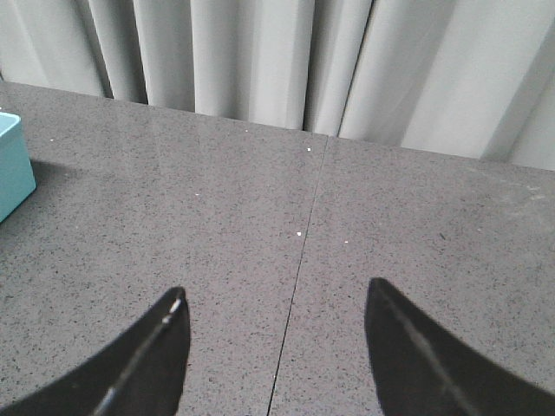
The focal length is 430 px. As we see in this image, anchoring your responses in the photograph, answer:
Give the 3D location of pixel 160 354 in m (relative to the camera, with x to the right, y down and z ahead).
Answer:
(-0.023, 0.031, 0.086)

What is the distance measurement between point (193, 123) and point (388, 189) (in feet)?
1.081

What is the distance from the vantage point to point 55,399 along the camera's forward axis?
0.065 metres

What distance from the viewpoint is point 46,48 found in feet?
2.331

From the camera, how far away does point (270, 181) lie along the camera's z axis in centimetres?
60.4

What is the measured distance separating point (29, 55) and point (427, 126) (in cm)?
68.1

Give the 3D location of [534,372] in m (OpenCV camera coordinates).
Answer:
(0.251, 0.168, 0.415)

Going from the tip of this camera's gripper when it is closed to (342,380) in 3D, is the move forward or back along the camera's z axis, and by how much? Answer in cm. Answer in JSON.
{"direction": "forward", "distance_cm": 28.1}

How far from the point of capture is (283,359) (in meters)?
0.408

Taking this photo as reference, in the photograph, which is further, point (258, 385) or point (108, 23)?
point (108, 23)

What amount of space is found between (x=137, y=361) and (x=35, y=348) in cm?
39.5

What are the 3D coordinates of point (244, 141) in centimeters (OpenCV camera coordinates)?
(-4.8, -8.9, 67.2)

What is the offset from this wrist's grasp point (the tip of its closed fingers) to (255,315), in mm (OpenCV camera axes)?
(-23, 89, 326)

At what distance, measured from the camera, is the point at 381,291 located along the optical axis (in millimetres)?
104

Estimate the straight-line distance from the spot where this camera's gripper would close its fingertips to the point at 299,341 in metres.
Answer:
0.327

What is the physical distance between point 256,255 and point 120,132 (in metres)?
0.325

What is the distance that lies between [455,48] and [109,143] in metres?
0.526

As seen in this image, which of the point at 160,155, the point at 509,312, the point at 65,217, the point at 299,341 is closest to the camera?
the point at 299,341

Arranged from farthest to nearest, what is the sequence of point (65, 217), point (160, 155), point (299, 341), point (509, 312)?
point (160, 155), point (65, 217), point (509, 312), point (299, 341)

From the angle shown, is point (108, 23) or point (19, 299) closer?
point (19, 299)

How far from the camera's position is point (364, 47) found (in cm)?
61.5

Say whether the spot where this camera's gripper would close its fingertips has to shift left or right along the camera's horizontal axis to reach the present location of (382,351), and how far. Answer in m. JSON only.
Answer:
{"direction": "right", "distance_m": 0.022}

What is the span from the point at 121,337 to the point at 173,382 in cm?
1.7

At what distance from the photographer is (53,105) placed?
71.3 cm

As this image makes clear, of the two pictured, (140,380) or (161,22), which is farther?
(161,22)

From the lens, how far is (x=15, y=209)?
1.739 ft

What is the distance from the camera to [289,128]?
2.352 ft
